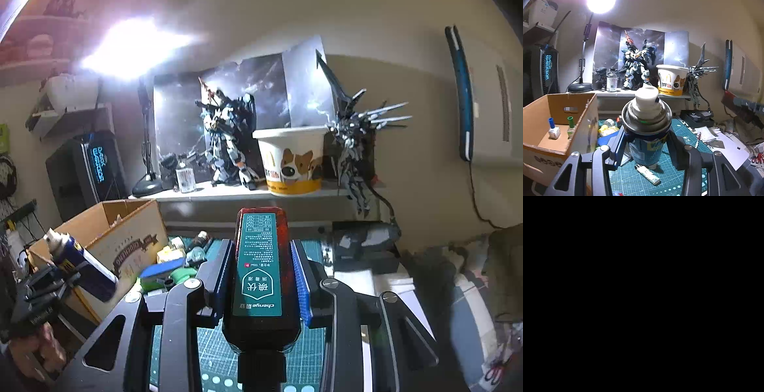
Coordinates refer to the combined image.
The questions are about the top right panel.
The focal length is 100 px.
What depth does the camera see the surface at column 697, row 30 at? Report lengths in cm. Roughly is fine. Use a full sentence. From where the picture was taken, the surface at column 697, row 30 is about 62 cm away.
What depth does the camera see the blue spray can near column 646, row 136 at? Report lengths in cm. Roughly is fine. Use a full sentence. From where the picture was taken, the blue spray can near column 646, row 136 is about 8 cm away.
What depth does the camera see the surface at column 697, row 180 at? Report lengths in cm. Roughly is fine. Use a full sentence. From where the picture was taken, the surface at column 697, row 180 is about 4 cm away.
